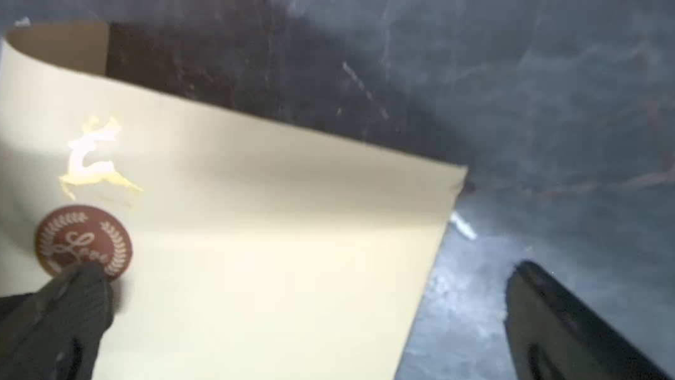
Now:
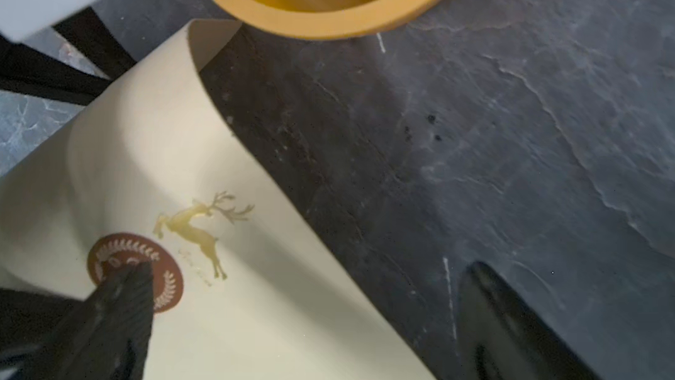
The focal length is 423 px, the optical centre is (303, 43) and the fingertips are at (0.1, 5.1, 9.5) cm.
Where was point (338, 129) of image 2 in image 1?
[217, 38]
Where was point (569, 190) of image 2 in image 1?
out of view
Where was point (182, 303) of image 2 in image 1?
[135, 245]
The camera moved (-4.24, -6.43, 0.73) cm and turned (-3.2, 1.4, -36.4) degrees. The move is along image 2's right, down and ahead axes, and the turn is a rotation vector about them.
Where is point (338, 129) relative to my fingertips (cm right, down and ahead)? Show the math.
In image 1: (217, 38)
Lens distortion: small
With the camera's turn undone = (217, 38) rotated by (3.2, -1.4, 36.4) degrees = (234, -38)
Disparity in y = -38 - 129 = -167 px
Pixels from centre = -38 - 43 = -81 px
Depth = (focal length * move down - pixels from centre * move ahead) / disparity = (423 * (-6.43) - (-81) * 0.73) / (-167) = (-2719.89 - (-59.13)) / (-167) = -2660.76 / (-167) = 15.9 cm
Right of the camera ~ 1.3 cm
Down from the camera ~ 3.0 cm
Offset = (right, down, depth) - fingertips = (1.3, 3.0, 15.9) - (0.1, 5.1, 9.5) = (1.2, -2.1, 6.4) cm
Is that point where the fingertips would close? no
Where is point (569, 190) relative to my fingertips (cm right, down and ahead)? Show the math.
In image 1: out of view, so can't triangulate
Depth by eye ~ 13.8 cm
Right of the camera ~ 8.7 cm
Down from the camera ~ 4.5 cm
Offset = (right, down, depth) - fingertips = (8.7, 4.5, 13.8) - (0.1, 5.1, 9.5) = (8.6, -0.6, 4.3) cm
Is that point where the fingertips would close? no
